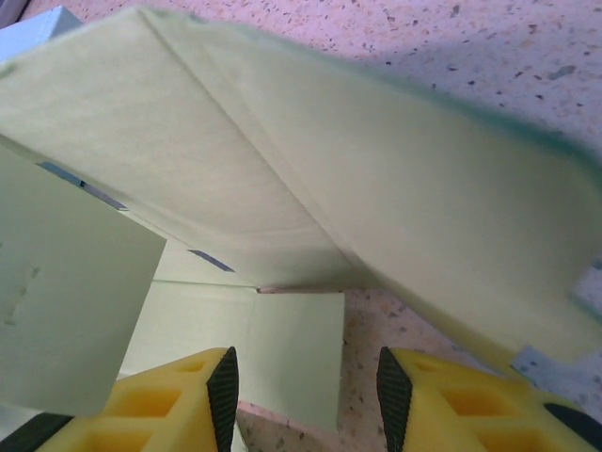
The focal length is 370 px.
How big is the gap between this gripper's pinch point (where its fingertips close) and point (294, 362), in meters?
0.026

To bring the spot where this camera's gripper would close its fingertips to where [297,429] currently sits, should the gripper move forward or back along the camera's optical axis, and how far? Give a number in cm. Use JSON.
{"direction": "forward", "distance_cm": 2.0}

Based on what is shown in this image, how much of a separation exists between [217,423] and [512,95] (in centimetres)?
12.6

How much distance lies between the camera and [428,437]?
6.0 centimetres

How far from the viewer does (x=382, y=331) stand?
112mm

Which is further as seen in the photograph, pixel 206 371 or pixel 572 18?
pixel 572 18

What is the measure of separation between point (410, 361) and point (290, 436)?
56 millimetres

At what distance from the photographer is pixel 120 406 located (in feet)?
0.216

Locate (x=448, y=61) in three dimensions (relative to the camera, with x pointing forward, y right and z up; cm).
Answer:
(13.2, 5.2, 6.0)

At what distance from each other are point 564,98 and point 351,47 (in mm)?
81

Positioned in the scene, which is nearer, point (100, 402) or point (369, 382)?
point (100, 402)

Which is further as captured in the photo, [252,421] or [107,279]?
[252,421]

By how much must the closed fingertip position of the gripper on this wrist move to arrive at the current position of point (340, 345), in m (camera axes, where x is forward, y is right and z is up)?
(0.020, 0.010, -0.001)

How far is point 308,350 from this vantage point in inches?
4.59

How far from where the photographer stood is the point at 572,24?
4.61 inches

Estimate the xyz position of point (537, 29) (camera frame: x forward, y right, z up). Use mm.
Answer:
(121, 78, 67)

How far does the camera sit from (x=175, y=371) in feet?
0.249

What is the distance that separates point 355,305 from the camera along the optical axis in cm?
11.8

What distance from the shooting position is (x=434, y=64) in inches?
5.26

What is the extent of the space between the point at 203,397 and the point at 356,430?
0.194 feet

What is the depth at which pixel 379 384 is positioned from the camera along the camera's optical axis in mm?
93

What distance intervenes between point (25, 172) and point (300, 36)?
140mm

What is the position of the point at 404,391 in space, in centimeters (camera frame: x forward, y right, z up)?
(7.2, 2.0, -3.2)

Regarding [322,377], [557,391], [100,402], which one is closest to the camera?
[100,402]

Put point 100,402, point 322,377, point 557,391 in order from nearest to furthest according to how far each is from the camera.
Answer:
point 100,402
point 557,391
point 322,377

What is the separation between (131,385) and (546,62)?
0.481 ft

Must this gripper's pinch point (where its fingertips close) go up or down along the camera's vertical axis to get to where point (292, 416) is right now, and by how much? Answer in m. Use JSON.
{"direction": "down", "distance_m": 0.023}
